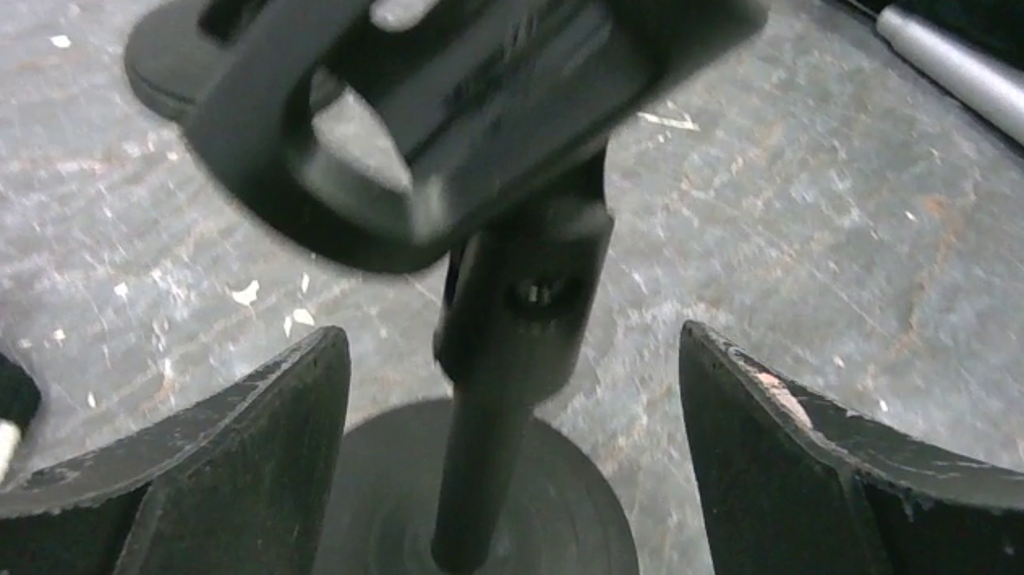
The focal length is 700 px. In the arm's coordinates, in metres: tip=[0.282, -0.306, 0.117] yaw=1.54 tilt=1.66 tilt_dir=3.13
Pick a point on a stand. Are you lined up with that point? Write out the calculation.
Stand: pixel (475, 532)
Spot straight below the gripper: (466, 543)
Offset right in the picture ≈ -0.001 m
Offset up in the picture ≈ -0.018 m
Picture right, in the arm's axes = (cos(yaw), sin(yaw)) = (cos(1.54), sin(1.54)) = (0.031, 1.000)
Picture up, in the arm's axes = (-sin(yaw), cos(yaw)) = (-1.000, 0.031)
Move = offset right × picture right + offset up × picture up = -0.001 × (0.031, 1.000) + (-0.018) × (-1.000, 0.031) = (0.018, -0.002) m
Goal = tip + move = (0.282, -0.306) + (0.018, -0.002) = (0.300, -0.308) m
Distance to move = √(0.018² + (-0.002)²) = 0.018 m
Lined up (within 0.02 m)? 0.018 < 0.02, so yes
